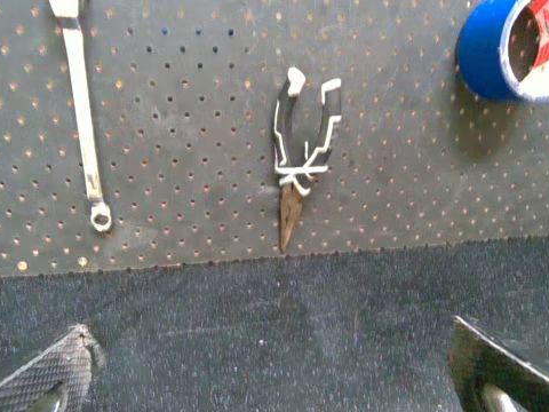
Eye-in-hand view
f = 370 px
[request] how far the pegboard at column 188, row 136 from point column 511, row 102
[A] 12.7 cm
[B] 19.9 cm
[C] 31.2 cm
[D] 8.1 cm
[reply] C
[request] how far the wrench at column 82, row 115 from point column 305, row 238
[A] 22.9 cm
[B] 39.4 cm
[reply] A
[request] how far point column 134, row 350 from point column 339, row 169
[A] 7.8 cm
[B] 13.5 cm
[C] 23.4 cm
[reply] C
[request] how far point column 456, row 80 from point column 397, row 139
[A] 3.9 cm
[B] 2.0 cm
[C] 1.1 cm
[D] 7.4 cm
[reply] D
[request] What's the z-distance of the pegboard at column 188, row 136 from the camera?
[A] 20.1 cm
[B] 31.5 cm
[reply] B
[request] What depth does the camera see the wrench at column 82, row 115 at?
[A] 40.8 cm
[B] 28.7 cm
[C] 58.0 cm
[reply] B
